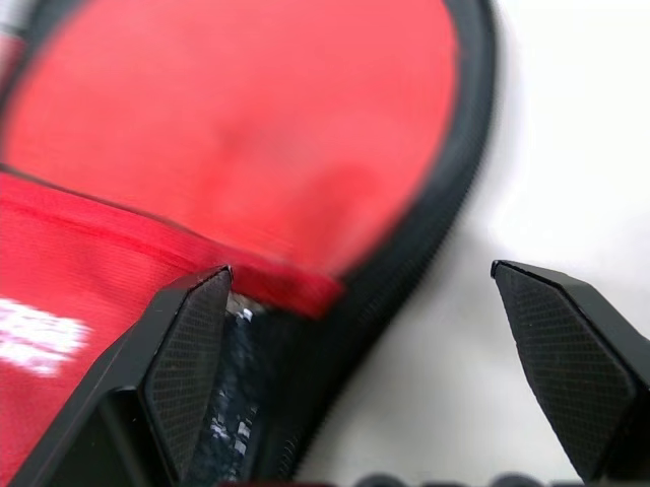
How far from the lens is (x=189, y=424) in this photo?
2.83 inches

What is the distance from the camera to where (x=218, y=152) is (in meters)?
0.128

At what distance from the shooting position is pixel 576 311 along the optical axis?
0.071 m

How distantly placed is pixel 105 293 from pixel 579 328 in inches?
4.50

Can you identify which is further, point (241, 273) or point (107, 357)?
point (241, 273)

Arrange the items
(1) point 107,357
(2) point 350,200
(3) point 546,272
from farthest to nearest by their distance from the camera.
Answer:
(2) point 350,200, (3) point 546,272, (1) point 107,357

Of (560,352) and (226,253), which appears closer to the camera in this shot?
(560,352)

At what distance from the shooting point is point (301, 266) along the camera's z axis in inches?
4.45

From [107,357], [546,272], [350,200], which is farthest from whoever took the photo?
[350,200]

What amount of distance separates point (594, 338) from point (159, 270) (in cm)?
10.1

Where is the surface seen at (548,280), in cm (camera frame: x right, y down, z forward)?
(4.6, 0.8, 8.0)

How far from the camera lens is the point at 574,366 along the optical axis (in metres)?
0.071

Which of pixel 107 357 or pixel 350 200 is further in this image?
pixel 350 200

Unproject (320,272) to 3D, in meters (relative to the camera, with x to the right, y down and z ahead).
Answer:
(0.000, 0.008, 0.113)

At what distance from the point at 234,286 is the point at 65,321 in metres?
0.048

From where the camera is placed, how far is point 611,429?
62 millimetres

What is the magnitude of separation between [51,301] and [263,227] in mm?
64

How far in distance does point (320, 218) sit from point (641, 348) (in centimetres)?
7.9

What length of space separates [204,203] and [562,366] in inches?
3.90

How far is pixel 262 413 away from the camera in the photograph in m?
0.109

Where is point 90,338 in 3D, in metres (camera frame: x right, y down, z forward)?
(-0.063, 0.026, 0.109)

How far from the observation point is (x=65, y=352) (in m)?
0.109

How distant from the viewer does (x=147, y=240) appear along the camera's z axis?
11.3cm
